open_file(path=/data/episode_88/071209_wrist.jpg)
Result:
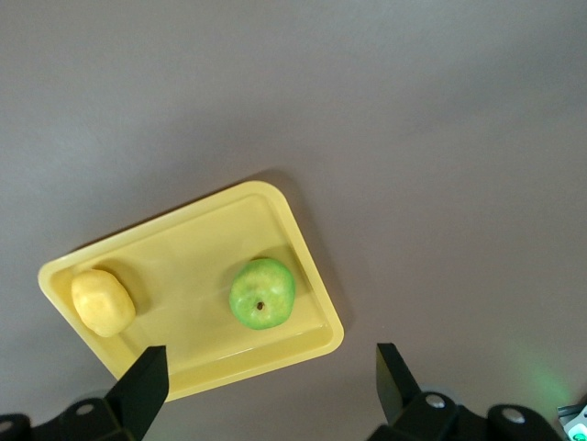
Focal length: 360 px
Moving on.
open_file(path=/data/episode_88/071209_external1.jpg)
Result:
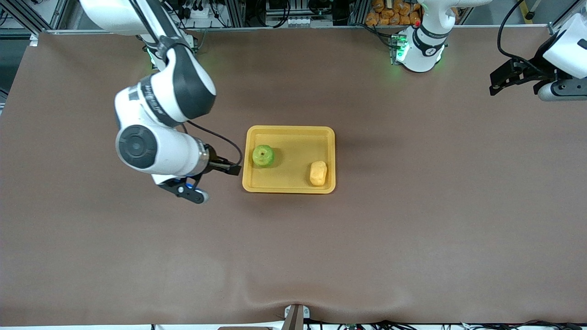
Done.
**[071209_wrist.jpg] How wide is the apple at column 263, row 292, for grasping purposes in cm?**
7.5 cm.

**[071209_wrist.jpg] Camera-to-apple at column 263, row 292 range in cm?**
39.6 cm.

